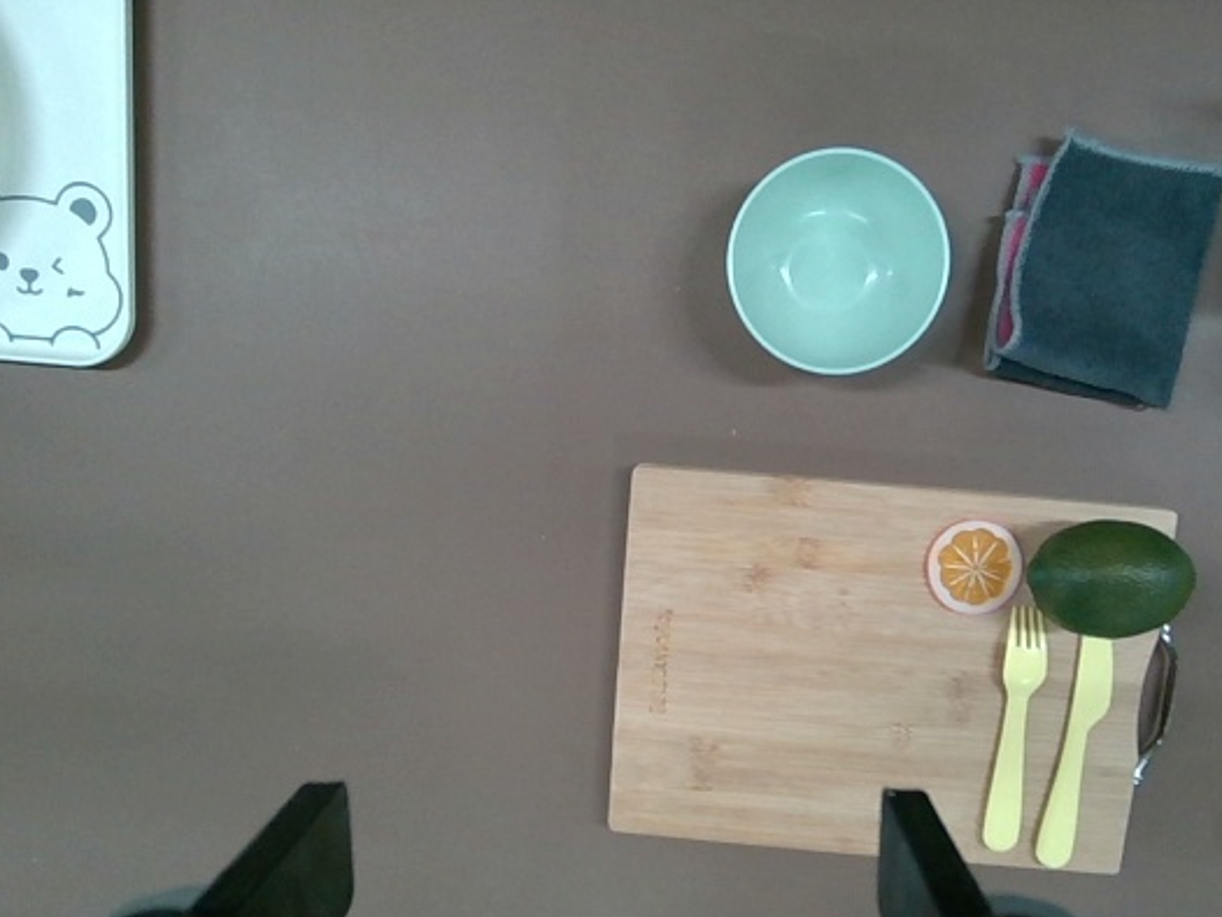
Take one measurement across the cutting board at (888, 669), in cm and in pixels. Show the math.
True size ≈ 23.8 cm
Edges: (873, 852), (904, 486)
Size in pixels = √((904 - 873)² + (852 - 486)²) = 367 px
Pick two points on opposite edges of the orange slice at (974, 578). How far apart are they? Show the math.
True size ≈ 5.7 cm
Edges: (974, 520), (974, 613)
Size in pixels = 613 - 520 = 93 px
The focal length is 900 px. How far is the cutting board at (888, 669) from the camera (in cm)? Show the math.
Depth = focal length · true size / size in pixels = 900 · 23.8 / 367 = 58.4 cm
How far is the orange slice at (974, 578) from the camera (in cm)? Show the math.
Depth = focal length · true size / size in pixels = 900 · 5.7 / 93 = 55.2 cm
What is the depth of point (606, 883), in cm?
59.9
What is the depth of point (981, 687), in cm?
55.9
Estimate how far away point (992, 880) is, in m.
0.584
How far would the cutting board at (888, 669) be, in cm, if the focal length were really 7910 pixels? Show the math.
Depth = focal length · true size / size in pixels = 7910 · 23.8 / 367 = 513.0 cm
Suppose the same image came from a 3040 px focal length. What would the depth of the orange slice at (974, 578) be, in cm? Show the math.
Depth = focal length · true size / size in pixels = 3040 · 5.7 / 93 = 186.3 cm
